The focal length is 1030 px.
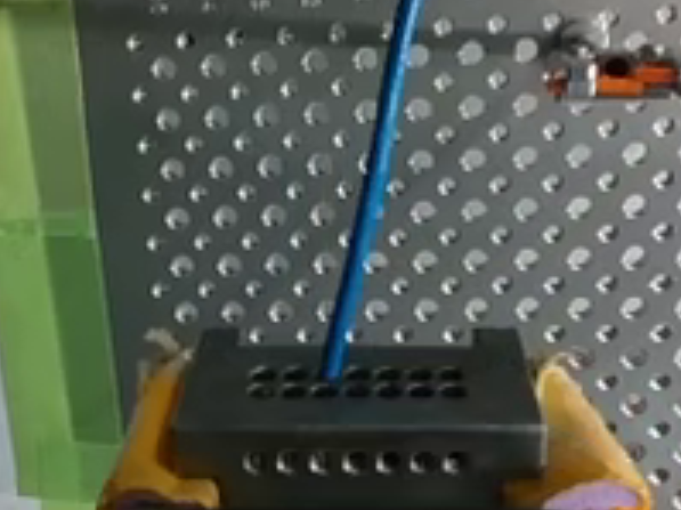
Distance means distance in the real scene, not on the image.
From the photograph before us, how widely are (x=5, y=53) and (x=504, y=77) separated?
0.196 metres

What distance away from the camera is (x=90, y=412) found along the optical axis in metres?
0.442

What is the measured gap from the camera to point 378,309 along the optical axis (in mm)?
417

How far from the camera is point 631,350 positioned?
0.407 meters

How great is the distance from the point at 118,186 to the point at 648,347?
220 mm

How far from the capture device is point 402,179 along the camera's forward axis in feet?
1.315

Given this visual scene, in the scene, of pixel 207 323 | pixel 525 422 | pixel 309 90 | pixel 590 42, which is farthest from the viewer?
pixel 207 323

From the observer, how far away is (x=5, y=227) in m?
0.426

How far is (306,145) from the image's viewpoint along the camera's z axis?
402 millimetres

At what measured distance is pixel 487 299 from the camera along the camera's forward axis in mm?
407

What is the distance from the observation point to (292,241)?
16.24 inches

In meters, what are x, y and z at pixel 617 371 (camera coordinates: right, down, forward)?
(0.110, 0.046, 0.407)

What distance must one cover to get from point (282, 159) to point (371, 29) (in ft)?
0.200

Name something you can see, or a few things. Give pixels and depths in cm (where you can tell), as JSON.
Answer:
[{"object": "blue cable", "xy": [388, 114]}, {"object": "dark connector", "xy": [357, 402], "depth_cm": 11.8}]

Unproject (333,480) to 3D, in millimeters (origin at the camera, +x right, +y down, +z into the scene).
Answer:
(-1, 26, 116)

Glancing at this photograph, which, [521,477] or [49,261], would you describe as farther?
[49,261]

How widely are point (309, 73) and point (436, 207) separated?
0.071 metres
